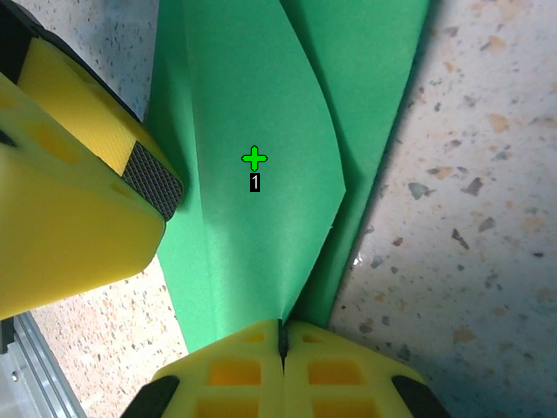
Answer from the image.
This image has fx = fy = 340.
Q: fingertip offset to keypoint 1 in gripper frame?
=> 1 cm left, 5 cm up and 2 cm forward to reach keypoint 1.
